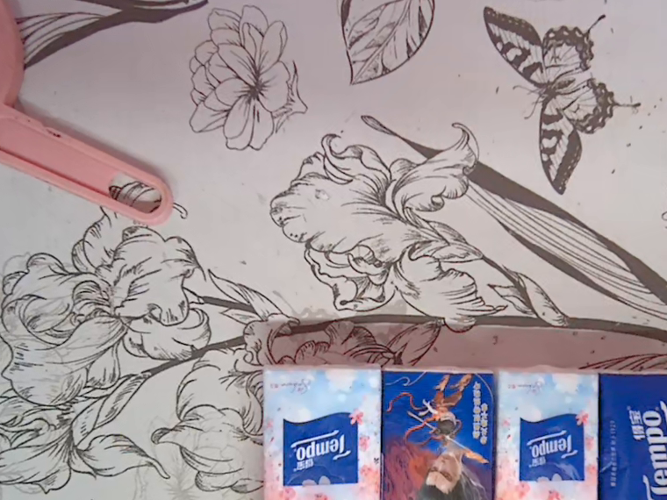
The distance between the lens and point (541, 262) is 30.0 cm.
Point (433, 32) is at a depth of 31.7 cm.
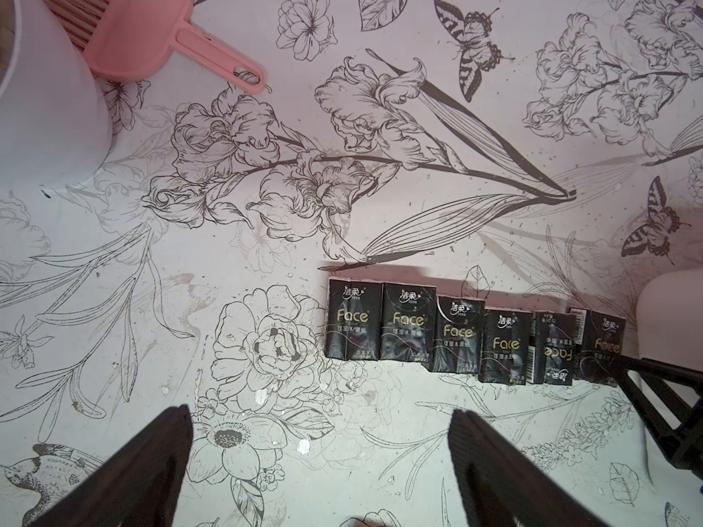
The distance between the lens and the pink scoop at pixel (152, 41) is 22.7 cm.
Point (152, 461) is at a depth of 7.1 cm.
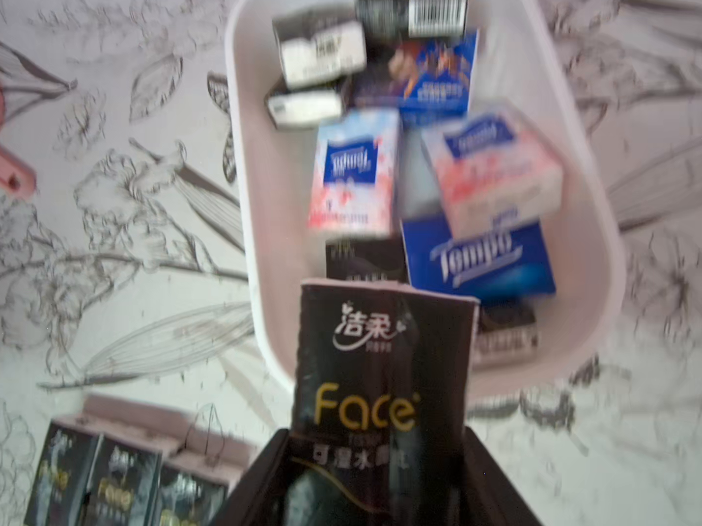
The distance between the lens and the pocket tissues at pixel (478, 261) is 17.2 cm.
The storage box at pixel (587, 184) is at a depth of 13.9 cm.
